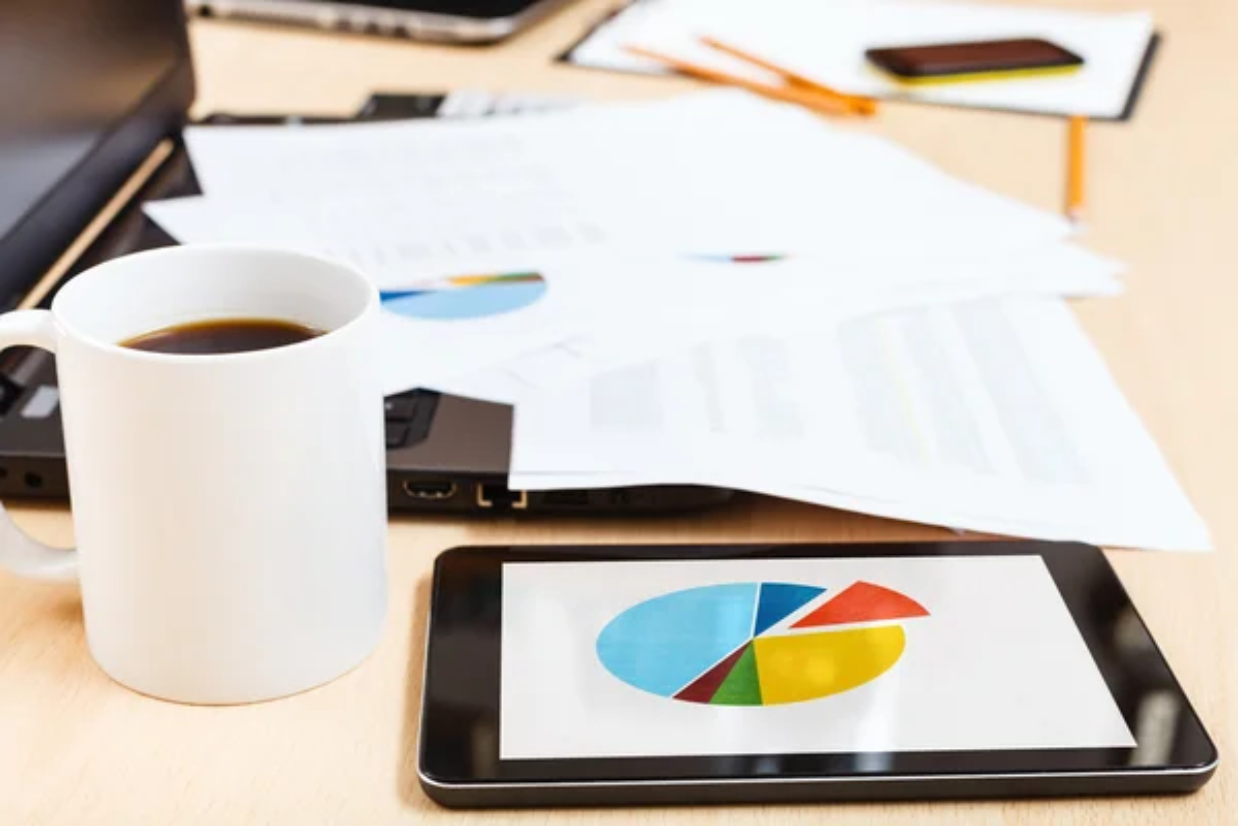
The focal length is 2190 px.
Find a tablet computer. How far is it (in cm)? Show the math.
Location: (795, 678)
Endpoints: (430, 672), (1185, 696)
Size in the image = sqrt((1185 - 430)^2 + (696 - 672)^2) = 755 px
Real size ≈ 21.1 cm
Distance = focal length * real size / size in the image = 2190 * 21.1 / 755 = 61.2 cm
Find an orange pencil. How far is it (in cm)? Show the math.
Location: (747, 83)
Endpoints: (626, 48), (853, 110)
Size in the image = sqrt((853 - 626)^2 + (110 - 48)^2) = 235 px
Real size ≈ 12.4 cm
Distance = focal length * real size / size in the image = 2190 * 12.4 / 235 = 115.6 cm
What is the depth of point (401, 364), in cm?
75.1
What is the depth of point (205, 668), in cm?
60.2
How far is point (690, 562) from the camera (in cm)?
66.1
